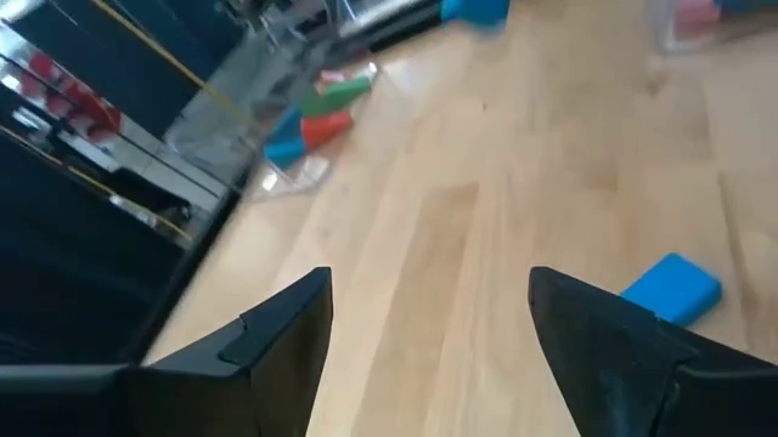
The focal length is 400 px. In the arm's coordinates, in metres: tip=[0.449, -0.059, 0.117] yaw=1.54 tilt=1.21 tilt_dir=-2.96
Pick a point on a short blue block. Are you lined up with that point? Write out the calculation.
Short blue block: at (671, 289)
Where the gripper would land, going straight down: (543, 427)
Error right in the picture ~ 0.074 m
Error up in the picture ~ 0.040 m
Picture right, in the arm's axes = (cos(yaw), sin(yaw)) = (cos(1.54), sin(1.54)) = (0.031, 1.000)
Picture up, in the arm's axes = (-sin(yaw), cos(yaw)) = (-1.000, 0.031)
Move = error right * picture right + error up * picture up = 0.074 * (0.031, 1.000) + 0.040 * (-1.000, 0.031) = (-0.038, 0.075) m
Target = tip + move = (0.449, -0.059) + (-0.038, 0.075) = (0.411, 0.016) m
Distance to move = sqrt((-0.038)**2 + 0.075**2) = 0.084 m
Lined up (within 0.02 m)? 0.084 >= 0.02, so no
